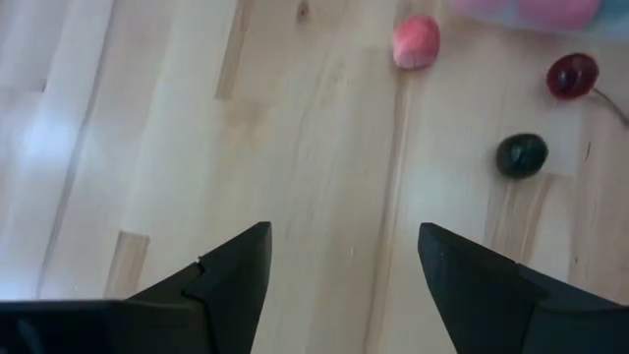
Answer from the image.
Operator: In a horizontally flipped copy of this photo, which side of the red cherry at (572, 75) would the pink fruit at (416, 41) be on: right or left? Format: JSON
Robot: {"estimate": "right"}
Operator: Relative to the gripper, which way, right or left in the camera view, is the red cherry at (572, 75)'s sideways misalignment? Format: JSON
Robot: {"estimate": "right"}
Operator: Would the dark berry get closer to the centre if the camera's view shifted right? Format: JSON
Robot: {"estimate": "yes"}
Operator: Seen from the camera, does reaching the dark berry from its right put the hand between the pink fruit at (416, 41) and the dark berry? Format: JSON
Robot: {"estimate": "no"}
